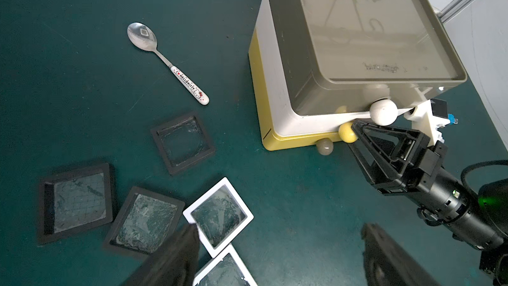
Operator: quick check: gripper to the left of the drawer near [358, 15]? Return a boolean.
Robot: True
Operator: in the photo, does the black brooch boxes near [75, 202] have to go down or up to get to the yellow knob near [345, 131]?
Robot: up
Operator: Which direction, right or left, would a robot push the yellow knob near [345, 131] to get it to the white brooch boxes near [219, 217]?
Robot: left
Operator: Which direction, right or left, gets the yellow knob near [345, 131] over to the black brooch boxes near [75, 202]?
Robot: left
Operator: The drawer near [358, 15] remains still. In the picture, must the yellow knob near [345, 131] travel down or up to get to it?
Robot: up
